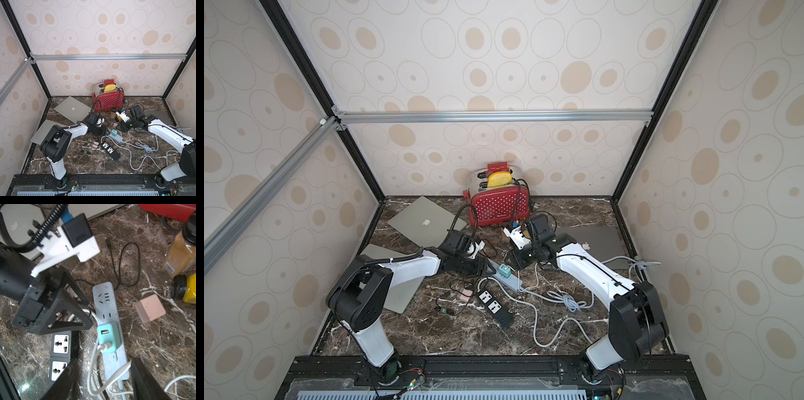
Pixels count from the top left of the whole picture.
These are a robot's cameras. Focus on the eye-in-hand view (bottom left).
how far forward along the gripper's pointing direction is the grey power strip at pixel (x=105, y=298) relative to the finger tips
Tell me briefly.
About 5.6 inches, forward only.
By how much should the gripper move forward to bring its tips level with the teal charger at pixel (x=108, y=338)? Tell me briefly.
Looks like 2.5 inches.
